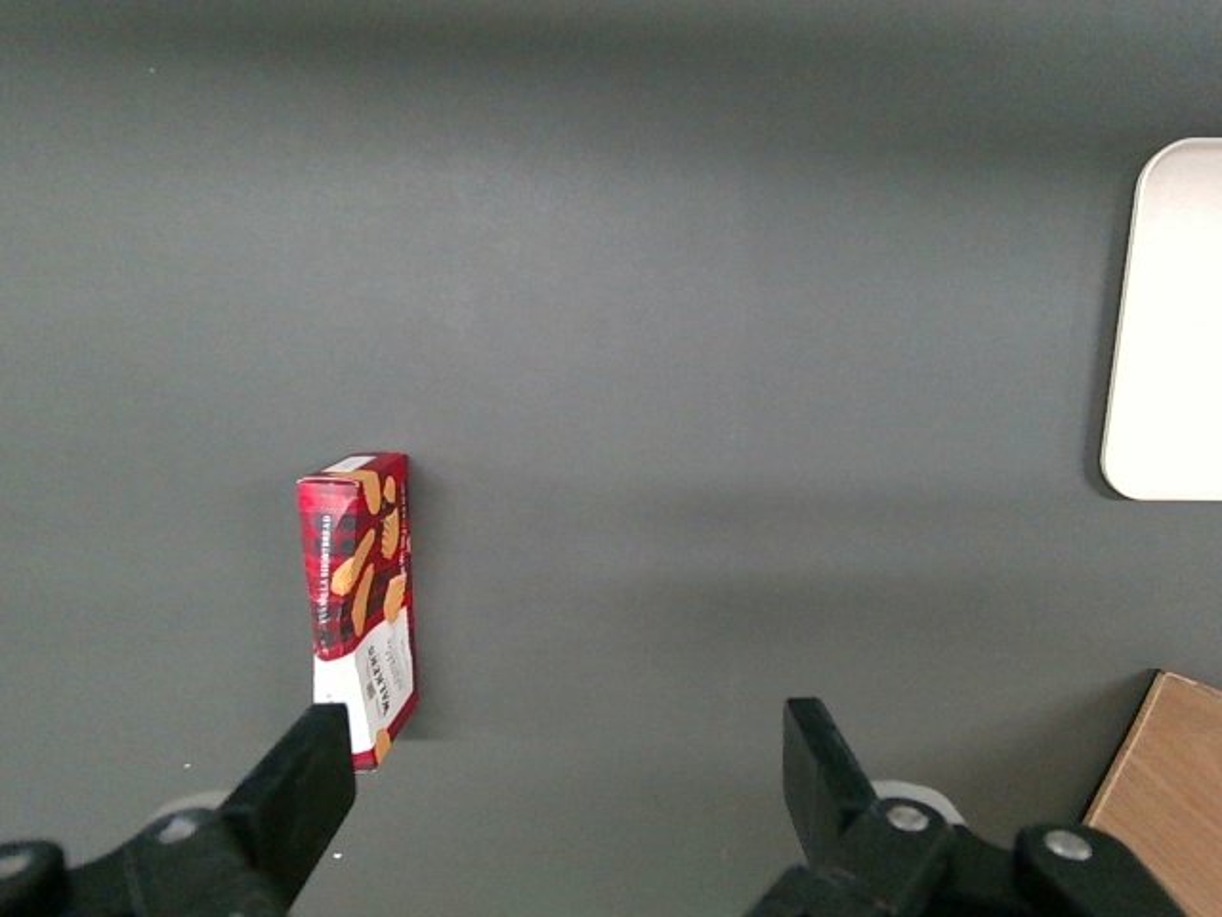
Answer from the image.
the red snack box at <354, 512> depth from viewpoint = 454 mm
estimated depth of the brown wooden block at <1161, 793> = 538 mm
